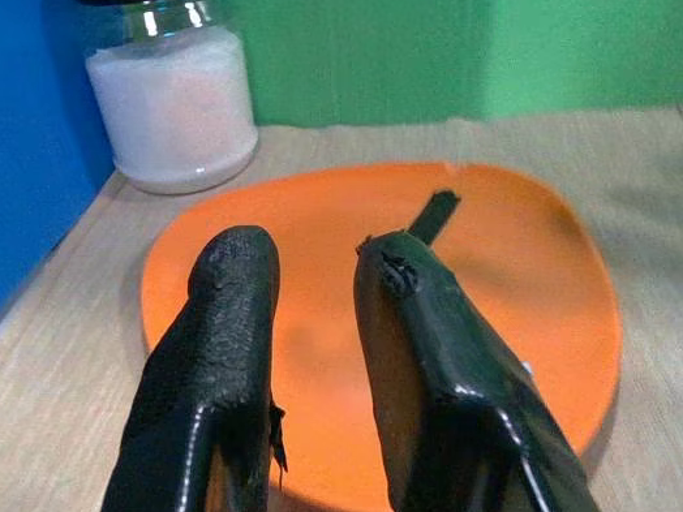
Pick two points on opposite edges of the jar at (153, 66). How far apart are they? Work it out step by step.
Actual size ≈ 10.8 cm
Opposite edges: (90, 80), (241, 47)
Size in the image = √((241 - 90)² + (80 - 47)²) = 155 px
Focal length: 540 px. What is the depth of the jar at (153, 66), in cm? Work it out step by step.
Depth = focal length × actual size / size in the image = 540 × 10.8 / 155 = 37.6 cm
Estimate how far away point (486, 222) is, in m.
0.312
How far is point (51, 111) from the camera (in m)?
0.356
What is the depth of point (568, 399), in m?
0.207
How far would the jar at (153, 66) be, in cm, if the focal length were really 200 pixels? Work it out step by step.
Depth = focal length × actual size / size in the image = 200 × 10.8 / 155 = 13.9 cm
